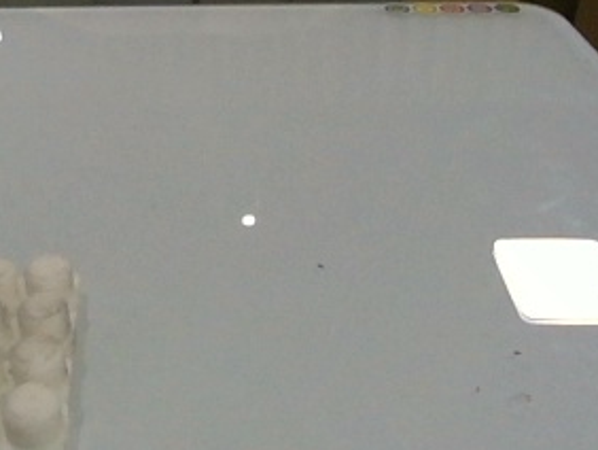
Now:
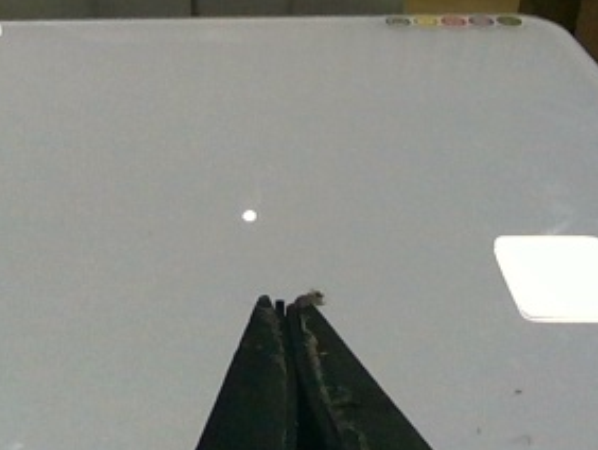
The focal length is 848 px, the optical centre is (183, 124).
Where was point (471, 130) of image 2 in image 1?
[471, 111]
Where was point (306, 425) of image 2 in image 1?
on the gripper
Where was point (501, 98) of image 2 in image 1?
[500, 81]
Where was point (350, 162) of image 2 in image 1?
[352, 141]
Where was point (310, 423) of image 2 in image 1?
on the gripper
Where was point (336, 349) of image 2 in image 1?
on the gripper
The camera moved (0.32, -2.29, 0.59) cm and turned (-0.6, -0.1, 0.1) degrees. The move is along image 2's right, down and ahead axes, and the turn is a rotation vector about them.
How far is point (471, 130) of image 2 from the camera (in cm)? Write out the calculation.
Same point in image 1: (471, 111)
Lens distortion: small
Without the rotation = (471, 111) rotated by (0.6, 0.1, -0.1) degrees = (473, 102)
Shift in y = 102 - 130 = -28 px
Pixels from centre = 102 - 124 = -22 px
Depth = (focal length * move down - pixels from centre * move ahead) / shift = (848 * (-2.29) - (-22) * 0.59) / (-28) = (-1941.92 - (-12.98)) / (-28) = -1928.94 / (-28) = 68.9 cm
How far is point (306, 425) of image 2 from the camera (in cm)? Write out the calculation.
Same point in image 1: it moves with the camera, so can't triangulate
Depth by eye ~ 8.0 cm
